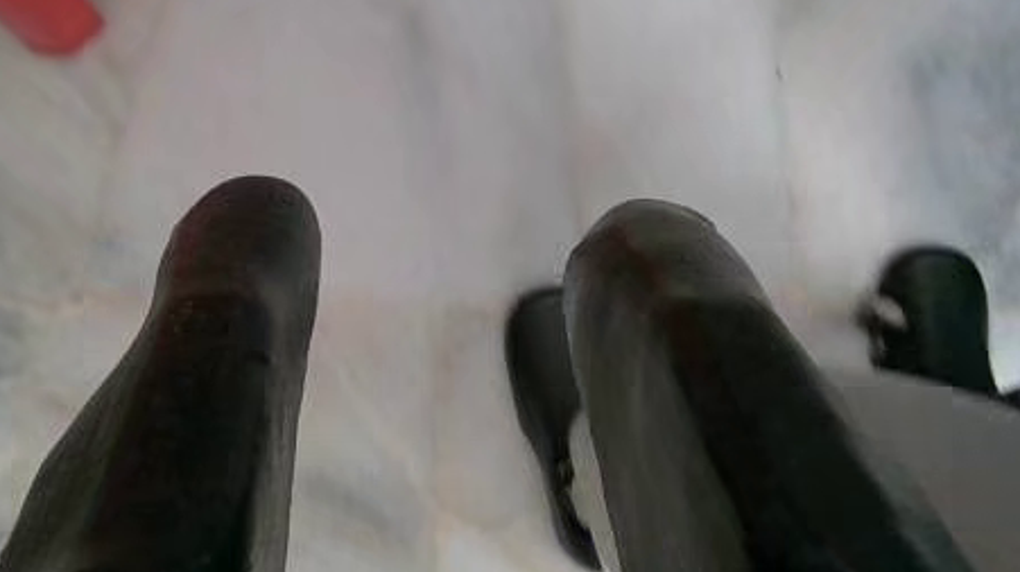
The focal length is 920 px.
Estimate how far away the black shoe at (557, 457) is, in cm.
65.6
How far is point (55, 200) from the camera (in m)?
0.70
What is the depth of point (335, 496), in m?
0.67
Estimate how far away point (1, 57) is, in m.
0.71
